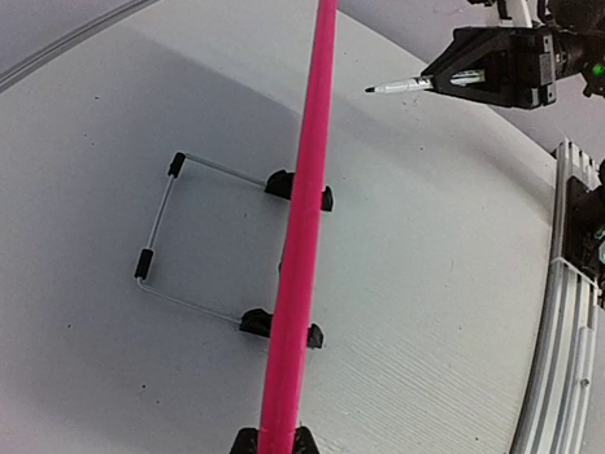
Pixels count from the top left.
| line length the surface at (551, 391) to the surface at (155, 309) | 44.3 cm |
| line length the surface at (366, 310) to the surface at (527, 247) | 28.8 cm |
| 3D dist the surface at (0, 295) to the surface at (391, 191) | 43.8 cm |
